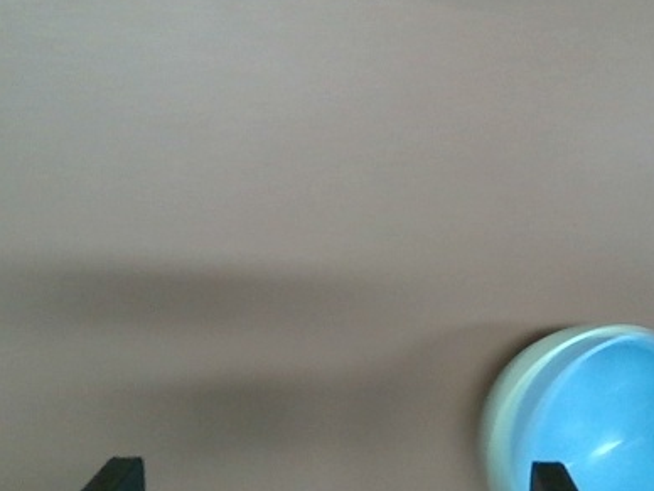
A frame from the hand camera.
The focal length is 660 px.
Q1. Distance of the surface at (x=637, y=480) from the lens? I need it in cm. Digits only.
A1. 40.9

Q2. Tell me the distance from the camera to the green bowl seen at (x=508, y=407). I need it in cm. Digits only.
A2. 37.9

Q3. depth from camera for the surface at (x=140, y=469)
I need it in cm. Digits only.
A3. 15.6

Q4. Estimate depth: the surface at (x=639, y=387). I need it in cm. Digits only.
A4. 40.7

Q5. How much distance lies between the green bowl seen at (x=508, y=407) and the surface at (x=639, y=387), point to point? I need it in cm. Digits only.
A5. 9.9

